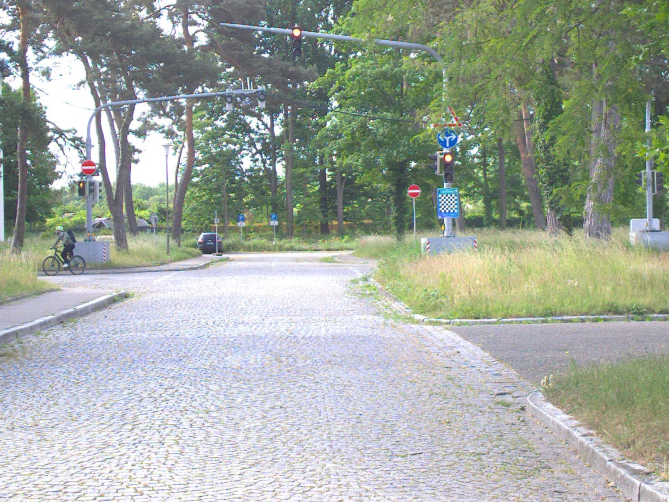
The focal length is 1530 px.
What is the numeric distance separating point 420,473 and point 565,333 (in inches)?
461

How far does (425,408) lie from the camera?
12987mm

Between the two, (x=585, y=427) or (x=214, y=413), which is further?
(x=214, y=413)

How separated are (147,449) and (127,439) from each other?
0.74 m

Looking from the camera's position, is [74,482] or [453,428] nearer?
[74,482]

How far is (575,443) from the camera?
11067 millimetres

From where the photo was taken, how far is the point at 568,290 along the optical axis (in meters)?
25.1

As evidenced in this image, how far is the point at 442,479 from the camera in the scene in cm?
928

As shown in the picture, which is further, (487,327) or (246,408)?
(487,327)

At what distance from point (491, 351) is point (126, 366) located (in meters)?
4.71

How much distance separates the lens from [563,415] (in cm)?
1212

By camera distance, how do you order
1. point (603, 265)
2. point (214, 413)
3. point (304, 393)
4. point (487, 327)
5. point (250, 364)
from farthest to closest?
point (603, 265)
point (487, 327)
point (250, 364)
point (304, 393)
point (214, 413)

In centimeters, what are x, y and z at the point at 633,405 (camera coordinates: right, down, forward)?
(214, 110, 1103)

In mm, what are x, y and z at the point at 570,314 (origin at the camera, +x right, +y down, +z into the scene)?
(3698, 987, 24098)

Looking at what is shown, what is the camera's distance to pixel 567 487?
9388 mm

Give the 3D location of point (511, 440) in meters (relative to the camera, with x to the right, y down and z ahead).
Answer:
(1.28, 1.36, 11.08)

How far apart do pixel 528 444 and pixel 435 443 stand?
2.23 ft

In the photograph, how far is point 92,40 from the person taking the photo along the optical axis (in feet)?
202

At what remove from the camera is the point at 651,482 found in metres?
8.77

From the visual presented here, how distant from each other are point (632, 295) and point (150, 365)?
10793 millimetres

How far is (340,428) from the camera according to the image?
11.5 m

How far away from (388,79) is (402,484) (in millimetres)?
62597

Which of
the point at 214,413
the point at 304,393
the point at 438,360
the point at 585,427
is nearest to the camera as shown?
the point at 585,427
